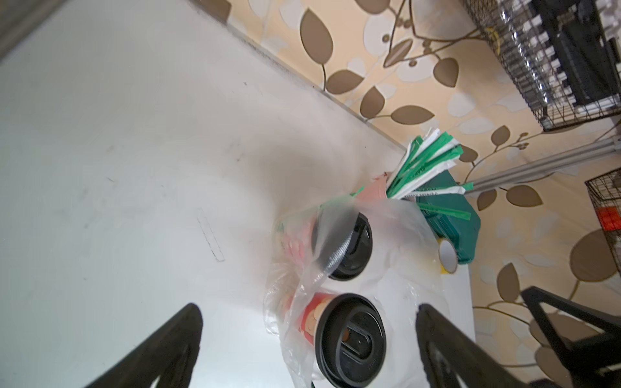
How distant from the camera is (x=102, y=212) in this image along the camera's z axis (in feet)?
0.963

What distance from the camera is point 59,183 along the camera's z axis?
0.281 meters

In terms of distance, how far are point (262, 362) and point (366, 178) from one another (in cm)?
43.5

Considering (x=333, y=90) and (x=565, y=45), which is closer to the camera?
(x=565, y=45)

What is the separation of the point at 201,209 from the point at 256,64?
1.119ft

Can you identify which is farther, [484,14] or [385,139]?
[385,139]

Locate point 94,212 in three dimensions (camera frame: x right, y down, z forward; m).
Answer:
(-0.289, 0.024, 0.290)

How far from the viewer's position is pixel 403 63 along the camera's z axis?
519 millimetres

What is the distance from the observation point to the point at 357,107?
0.642m

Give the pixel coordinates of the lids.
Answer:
[346, 248]

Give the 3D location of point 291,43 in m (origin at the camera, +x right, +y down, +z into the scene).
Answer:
(-0.044, -0.348, 0.537)

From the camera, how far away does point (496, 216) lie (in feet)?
2.428

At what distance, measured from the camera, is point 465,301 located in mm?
648

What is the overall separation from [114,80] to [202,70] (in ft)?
0.468

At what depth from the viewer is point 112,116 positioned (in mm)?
329

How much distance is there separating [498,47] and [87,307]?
0.646 metres

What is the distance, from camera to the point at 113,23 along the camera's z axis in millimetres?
369

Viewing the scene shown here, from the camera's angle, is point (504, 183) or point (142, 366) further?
point (504, 183)
